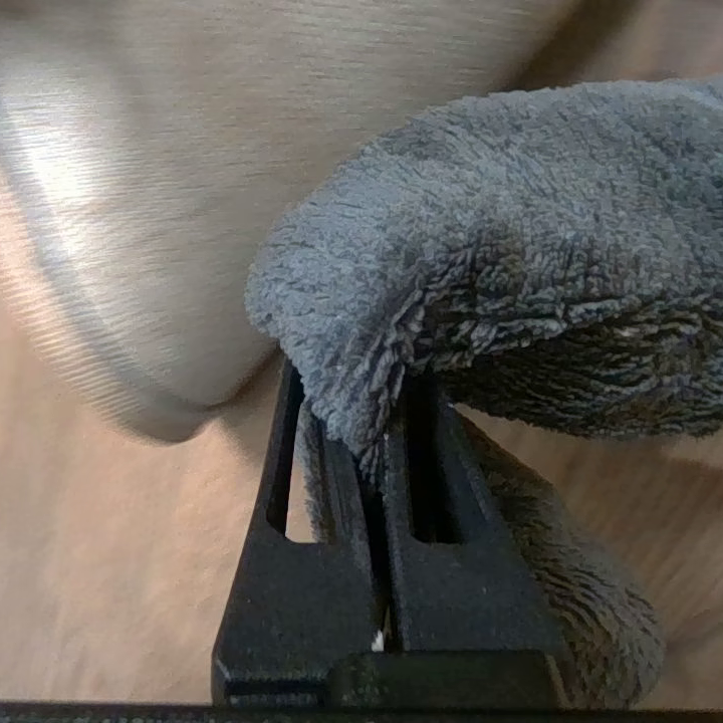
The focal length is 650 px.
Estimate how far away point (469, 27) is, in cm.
17.9
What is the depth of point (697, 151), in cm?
12.4
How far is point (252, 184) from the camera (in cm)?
21.2
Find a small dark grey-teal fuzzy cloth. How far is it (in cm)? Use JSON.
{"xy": [574, 247], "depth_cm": 11.2}
